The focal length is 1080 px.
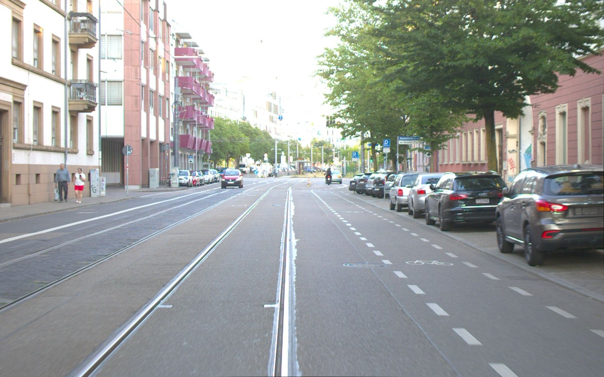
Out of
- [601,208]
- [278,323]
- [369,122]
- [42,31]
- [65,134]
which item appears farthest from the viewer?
[369,122]

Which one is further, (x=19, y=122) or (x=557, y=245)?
(x=19, y=122)

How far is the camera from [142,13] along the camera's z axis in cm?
7879

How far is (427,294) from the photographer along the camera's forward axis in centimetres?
1351

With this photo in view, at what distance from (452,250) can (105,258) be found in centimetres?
684

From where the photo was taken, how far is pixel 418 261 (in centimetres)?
1844

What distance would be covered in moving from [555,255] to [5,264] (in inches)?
342

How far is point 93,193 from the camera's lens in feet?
157

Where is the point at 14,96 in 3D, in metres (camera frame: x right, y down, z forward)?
(-10.65, -3.26, 40.20)

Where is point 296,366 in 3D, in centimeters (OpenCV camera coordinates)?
(-3, 140, 834)

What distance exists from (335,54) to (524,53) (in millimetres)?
34934

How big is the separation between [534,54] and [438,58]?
337 centimetres

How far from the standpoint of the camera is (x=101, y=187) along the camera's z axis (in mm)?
57399

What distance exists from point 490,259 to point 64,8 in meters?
33.5

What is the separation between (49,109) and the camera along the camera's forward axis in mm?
46355

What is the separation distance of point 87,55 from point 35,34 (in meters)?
10.7

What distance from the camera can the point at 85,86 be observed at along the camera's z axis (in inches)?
2118

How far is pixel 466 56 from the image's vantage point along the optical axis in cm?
2744

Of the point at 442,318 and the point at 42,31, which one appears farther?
the point at 42,31

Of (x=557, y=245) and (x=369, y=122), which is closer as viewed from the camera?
(x=557, y=245)

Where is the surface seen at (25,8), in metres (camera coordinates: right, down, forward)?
(-10.59, -6.73, 41.49)

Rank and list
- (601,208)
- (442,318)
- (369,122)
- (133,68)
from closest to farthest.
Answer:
(442,318) < (601,208) < (369,122) < (133,68)

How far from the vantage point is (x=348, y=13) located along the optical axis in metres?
63.7
